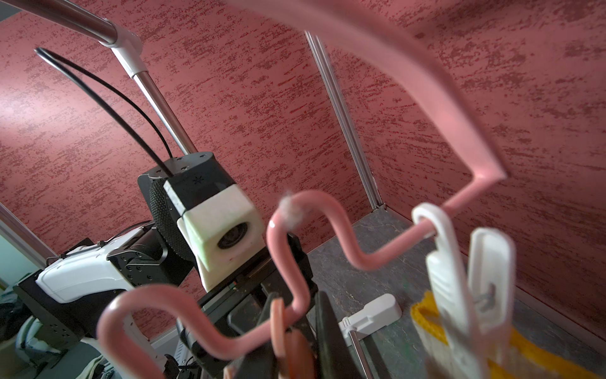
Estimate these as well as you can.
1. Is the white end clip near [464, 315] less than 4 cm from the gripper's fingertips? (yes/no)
No.
